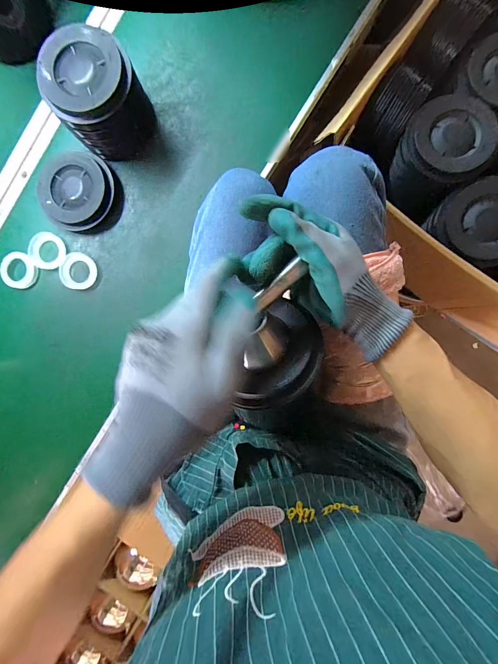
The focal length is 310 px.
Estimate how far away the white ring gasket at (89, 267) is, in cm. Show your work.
Edge pixels: (58, 271), (98, 271)
Physical size ≈ 6.5 cm
Apparent size = 98 − 58 = 40 px
Depth = focal length × physical size / apparent size = 310 × 6.5 / 40 = 50.4 cm
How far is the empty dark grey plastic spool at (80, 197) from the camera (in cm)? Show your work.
Edge pixels: (37, 193), (124, 193)
Physical size ≈ 13.8 cm
Apparent size = 124 − 37 = 87 px
Depth = focal length × physical size / apparent size = 310 × 13.8 / 87 = 49.2 cm
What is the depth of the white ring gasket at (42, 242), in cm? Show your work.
Edge pixels: (27, 251), (66, 251)
Physical size ≈ 6.4 cm
Apparent size = 66 − 27 = 39 px
Depth = focal length × physical size / apparent size = 310 × 6.4 / 39 = 50.9 cm
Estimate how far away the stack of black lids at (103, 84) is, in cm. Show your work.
Edge pixels: (49, 36), (144, 151)
Physical size ≈ 21.5 cm
Apparent size = √((144 − 49)² + (151 − 36)²) = 149 px
Depth = focal length × physical size / apparent size = 310 × 21.5 / 149 = 44.7 cm
